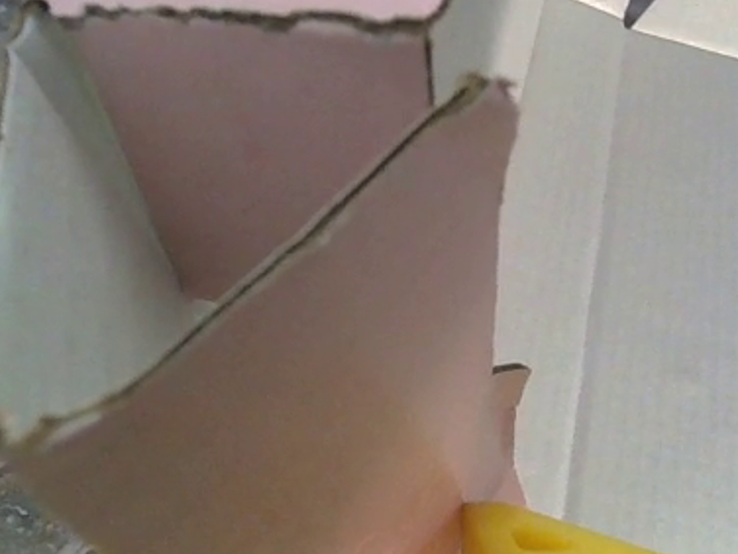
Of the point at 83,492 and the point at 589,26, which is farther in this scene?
the point at 589,26

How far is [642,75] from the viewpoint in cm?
24.8

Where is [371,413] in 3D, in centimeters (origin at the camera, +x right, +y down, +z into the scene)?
(0.0, 1.1, 6.1)

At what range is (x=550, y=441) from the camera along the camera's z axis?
0.573ft

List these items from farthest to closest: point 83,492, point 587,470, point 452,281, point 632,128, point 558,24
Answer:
point 558,24
point 632,128
point 587,470
point 452,281
point 83,492

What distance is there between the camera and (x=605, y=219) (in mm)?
213

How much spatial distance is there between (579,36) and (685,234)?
0.083 m

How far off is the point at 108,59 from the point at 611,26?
0.235 metres

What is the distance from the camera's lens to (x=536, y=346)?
0.188m

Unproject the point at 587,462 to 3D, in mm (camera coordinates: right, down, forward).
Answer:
(49, 41, 173)

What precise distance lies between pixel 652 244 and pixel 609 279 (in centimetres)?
1.9

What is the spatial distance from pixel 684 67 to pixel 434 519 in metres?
0.217

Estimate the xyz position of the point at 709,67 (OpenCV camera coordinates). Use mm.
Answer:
(114, -70, 254)

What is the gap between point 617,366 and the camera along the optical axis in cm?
18.7

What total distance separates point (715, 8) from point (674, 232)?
0.111 meters

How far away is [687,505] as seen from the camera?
6.68 inches

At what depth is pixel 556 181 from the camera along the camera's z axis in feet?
0.716

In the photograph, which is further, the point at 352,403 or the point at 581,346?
the point at 581,346

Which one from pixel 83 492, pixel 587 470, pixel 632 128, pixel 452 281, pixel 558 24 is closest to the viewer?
pixel 83 492

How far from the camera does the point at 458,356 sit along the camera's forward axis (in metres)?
0.071

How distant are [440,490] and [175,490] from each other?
4.1cm

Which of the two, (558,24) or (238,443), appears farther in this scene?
(558,24)

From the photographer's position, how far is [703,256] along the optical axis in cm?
20.9
